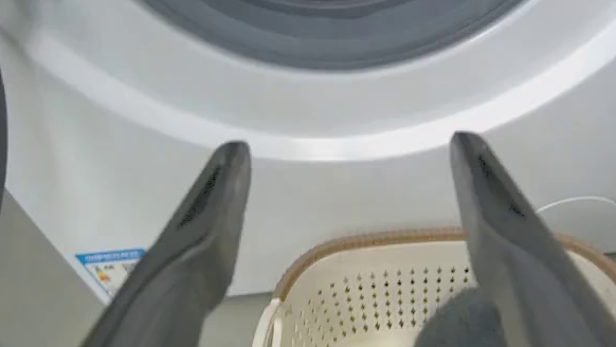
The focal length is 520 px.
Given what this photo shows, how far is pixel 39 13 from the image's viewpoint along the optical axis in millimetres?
342

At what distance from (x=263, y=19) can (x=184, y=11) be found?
5.7cm

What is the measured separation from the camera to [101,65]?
1.230 ft

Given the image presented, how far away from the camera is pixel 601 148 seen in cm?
42.3

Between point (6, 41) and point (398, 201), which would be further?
point (398, 201)

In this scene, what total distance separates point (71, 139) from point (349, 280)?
273 mm

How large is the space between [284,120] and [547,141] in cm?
21.8

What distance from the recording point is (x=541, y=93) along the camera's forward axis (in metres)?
0.383

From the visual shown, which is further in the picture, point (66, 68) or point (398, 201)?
point (398, 201)

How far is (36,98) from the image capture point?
37.5 cm

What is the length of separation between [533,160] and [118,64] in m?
0.342

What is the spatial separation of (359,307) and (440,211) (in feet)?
0.434

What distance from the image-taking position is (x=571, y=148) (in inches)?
16.60

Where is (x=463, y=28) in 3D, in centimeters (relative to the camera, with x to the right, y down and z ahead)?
(10.9, -10.3, 35.3)

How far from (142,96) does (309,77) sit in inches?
4.97

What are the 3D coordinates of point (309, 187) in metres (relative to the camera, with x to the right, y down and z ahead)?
(0.000, 0.012, 0.454)

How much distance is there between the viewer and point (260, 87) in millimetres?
395

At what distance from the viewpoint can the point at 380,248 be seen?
0.477 metres

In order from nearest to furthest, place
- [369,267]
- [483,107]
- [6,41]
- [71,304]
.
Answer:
[6,41] < [483,107] < [369,267] < [71,304]

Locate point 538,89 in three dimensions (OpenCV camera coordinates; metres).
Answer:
(0.177, -0.064, 0.383)

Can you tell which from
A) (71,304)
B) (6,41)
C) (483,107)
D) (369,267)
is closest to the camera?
(6,41)

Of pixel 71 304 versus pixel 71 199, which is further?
pixel 71 304

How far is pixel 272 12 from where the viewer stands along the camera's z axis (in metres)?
0.387
